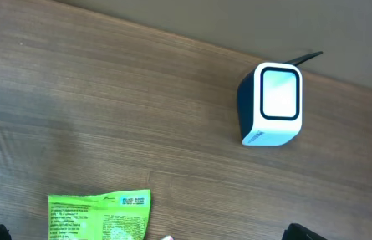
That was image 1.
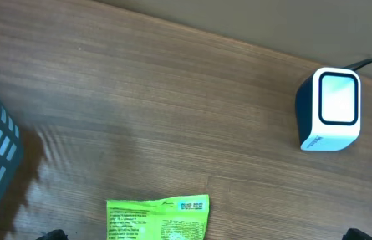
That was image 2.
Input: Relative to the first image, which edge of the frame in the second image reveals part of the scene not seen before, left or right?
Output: left
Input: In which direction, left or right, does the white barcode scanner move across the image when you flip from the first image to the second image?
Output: right
